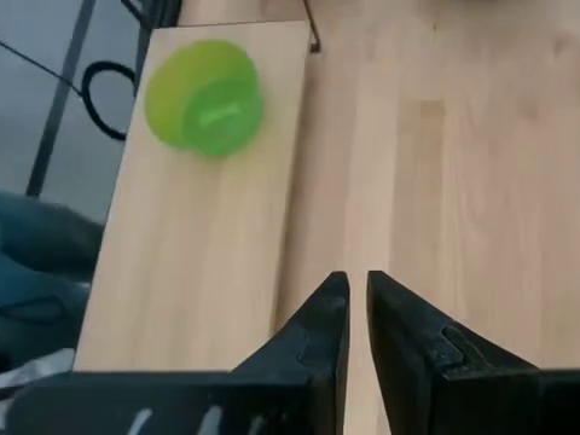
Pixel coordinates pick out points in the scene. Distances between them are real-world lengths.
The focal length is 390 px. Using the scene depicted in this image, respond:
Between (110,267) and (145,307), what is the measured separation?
60 millimetres

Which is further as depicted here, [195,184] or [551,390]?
[195,184]

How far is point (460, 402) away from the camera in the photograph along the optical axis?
0.048m

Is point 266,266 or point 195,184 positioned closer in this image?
point 266,266

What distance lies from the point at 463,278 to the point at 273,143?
230 millimetres

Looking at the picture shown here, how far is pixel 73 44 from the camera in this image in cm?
181.1

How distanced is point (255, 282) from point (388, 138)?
206 millimetres

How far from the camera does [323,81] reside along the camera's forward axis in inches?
17.92

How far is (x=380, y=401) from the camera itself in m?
0.352

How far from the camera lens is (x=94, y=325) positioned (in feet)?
1.310

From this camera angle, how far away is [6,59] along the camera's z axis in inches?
74.34

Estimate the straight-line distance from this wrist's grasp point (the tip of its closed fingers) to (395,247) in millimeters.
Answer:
289

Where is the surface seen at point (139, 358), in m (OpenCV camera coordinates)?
(-0.139, 0.131, 0.376)

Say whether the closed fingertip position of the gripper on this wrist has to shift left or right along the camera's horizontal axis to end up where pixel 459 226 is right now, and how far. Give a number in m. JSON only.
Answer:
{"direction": "right", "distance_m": 0.147}

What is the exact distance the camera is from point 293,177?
394 mm

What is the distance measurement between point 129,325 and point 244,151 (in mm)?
203

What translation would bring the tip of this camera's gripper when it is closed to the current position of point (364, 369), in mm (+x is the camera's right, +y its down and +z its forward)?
(50, 123, 255)

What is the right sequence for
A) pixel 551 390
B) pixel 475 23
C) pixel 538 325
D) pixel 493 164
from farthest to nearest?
pixel 475 23 → pixel 493 164 → pixel 538 325 → pixel 551 390

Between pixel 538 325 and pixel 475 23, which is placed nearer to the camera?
pixel 538 325

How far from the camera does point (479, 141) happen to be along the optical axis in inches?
15.25

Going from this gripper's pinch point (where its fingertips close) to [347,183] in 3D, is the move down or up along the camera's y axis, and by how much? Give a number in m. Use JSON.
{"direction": "up", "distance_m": 0.057}

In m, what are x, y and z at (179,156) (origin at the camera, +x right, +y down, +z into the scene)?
(-0.116, -0.065, 0.428)

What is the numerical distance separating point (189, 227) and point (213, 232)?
27 millimetres

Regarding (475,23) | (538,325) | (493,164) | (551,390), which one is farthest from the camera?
(475,23)

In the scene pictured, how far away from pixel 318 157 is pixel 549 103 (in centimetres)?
24.6

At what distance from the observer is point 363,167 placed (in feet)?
1.362

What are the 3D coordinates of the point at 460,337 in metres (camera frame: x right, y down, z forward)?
(0.029, 0.020, 0.063)
